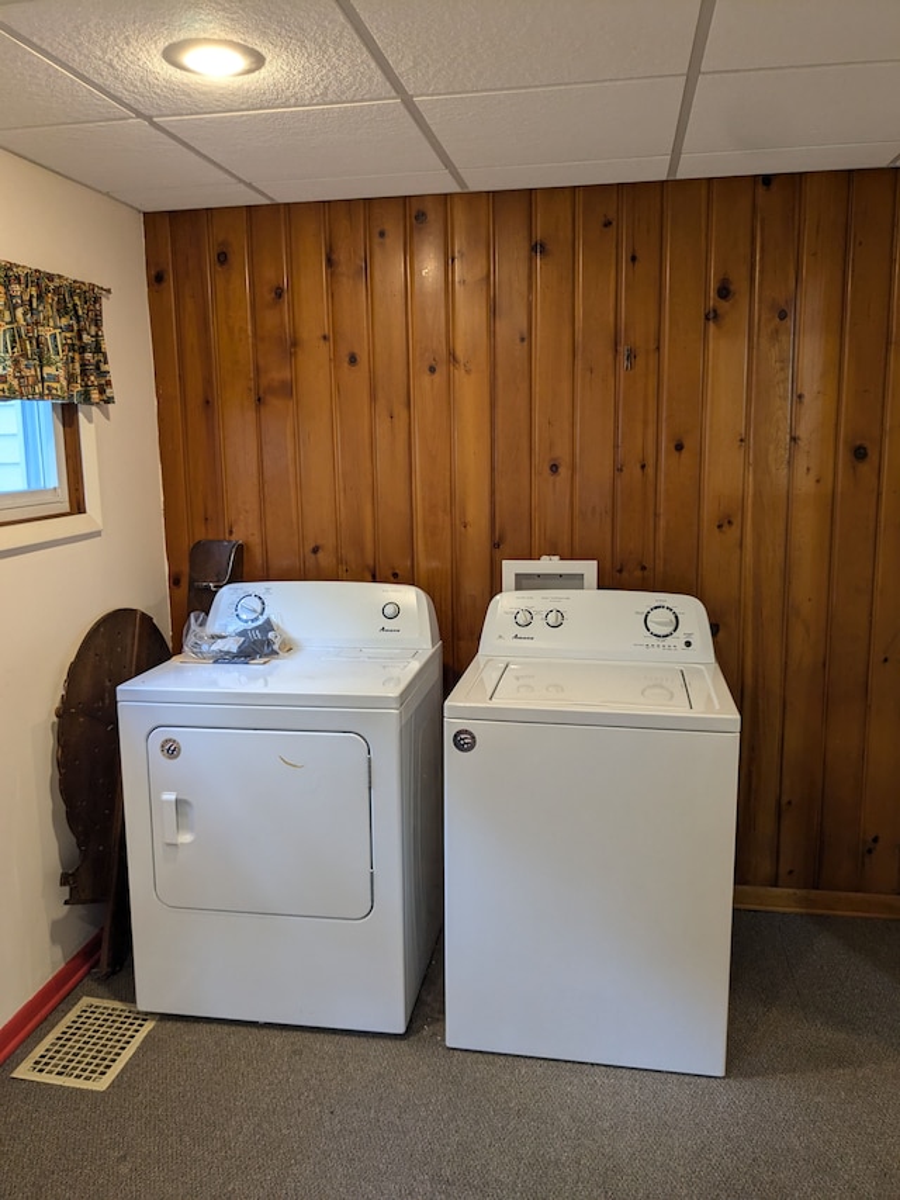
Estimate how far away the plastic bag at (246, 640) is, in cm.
274.0
